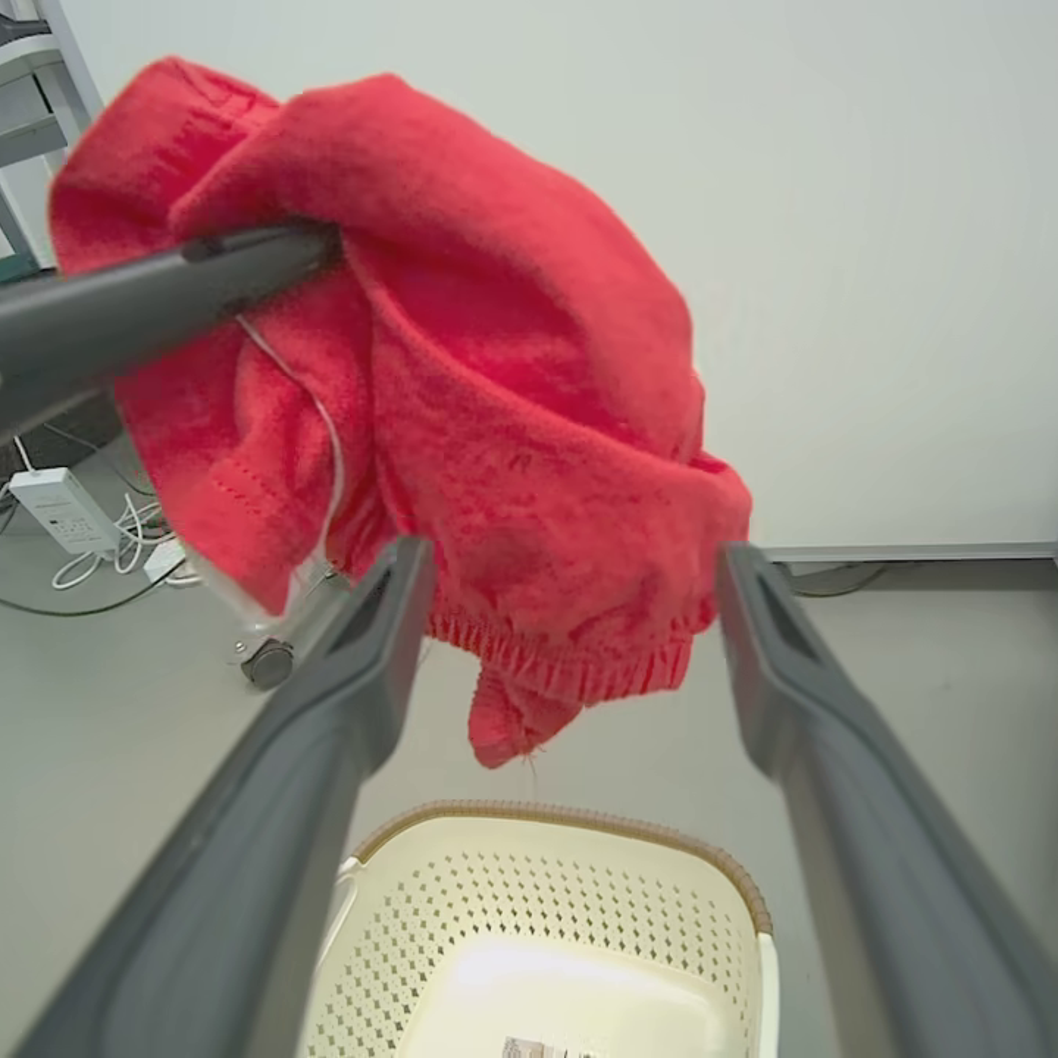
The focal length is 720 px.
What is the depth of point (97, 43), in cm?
70.5
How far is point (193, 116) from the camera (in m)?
0.13
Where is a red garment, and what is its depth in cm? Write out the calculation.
Pixel: (484, 347)
Endpoints: (249, 591), (554, 170)
Apparent size = sqrt((554 - 249)^2 + (591 - 170)^2) = 520 px
True size ≈ 9.8 cm
Distance = focal length * true size / apparent size = 720 * 9.8 / 520 = 13.6 cm
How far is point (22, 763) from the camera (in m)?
0.90
